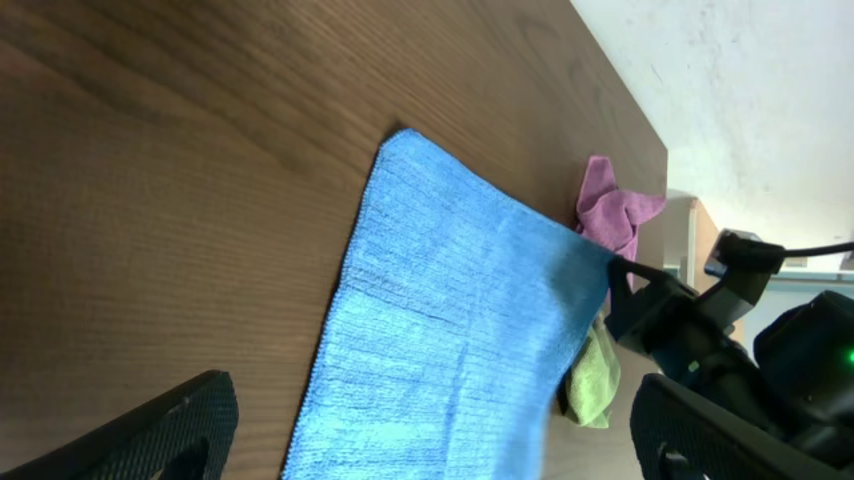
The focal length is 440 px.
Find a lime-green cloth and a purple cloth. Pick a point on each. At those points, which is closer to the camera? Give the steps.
Lime-green cloth: at (591, 382), depth ≈ 49.0 cm
Purple cloth: at (615, 208), depth ≈ 57.3 cm
Compare the depths: 49.0 < 57.3
Answer: lime-green cloth
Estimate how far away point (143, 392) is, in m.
0.196
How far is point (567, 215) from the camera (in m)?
0.562
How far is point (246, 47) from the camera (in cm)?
23.2
